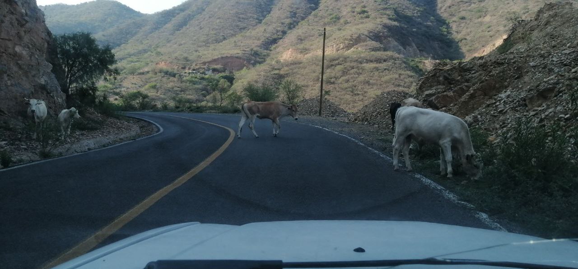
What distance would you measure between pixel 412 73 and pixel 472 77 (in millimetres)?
40644

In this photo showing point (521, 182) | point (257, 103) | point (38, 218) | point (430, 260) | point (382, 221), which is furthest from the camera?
point (257, 103)

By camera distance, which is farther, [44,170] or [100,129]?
[100,129]

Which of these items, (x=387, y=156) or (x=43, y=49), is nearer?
(x=387, y=156)

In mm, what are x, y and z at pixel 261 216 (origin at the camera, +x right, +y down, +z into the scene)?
(-362, 1066, 5711)

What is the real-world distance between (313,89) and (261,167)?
46992 mm

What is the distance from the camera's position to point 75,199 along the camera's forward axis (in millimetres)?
6391

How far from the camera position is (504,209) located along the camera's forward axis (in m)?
5.95

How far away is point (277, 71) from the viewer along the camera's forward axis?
6725cm

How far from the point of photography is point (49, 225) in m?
5.13

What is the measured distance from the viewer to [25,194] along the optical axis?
261 inches

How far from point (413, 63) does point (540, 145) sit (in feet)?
196

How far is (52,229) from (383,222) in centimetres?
379

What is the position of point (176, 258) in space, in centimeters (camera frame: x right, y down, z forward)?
(-57, 63, 221)

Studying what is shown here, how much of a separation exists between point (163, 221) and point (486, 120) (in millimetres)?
11934

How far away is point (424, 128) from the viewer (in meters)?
8.69

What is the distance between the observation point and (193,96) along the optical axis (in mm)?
65188

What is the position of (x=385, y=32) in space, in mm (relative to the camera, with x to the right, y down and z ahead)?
(16568, -17461, 75250)

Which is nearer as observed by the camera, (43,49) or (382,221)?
(382,221)

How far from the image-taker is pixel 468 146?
817 cm

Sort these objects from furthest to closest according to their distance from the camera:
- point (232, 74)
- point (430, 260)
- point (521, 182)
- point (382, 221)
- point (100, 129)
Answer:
point (232, 74) → point (100, 129) → point (521, 182) → point (382, 221) → point (430, 260)

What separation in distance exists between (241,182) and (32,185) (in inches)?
137

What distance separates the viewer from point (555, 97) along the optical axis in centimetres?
1240
